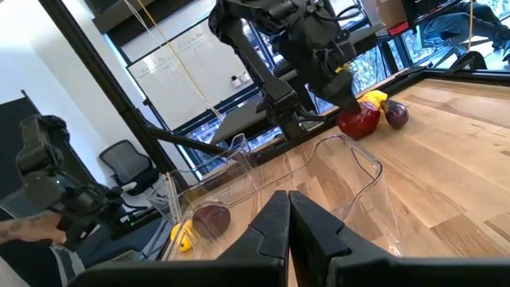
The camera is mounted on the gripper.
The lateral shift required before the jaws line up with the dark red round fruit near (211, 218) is 11.3 cm to the left.
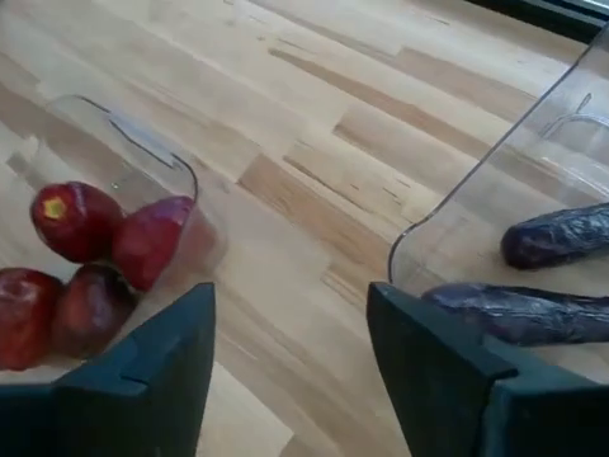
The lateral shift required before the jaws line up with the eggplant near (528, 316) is 16.5 cm to the right.
